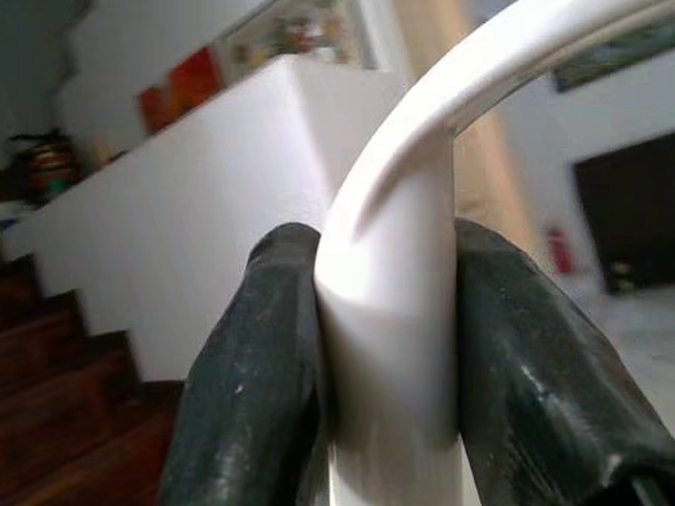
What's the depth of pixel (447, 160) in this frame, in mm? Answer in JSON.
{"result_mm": 65}
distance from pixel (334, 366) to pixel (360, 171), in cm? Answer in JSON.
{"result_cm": 2.7}
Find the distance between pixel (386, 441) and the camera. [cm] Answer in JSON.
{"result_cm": 7.4}
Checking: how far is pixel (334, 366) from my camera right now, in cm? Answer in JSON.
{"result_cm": 7.3}
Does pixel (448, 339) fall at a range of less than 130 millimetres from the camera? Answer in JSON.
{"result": true}
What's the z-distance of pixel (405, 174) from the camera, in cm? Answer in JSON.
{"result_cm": 6.3}
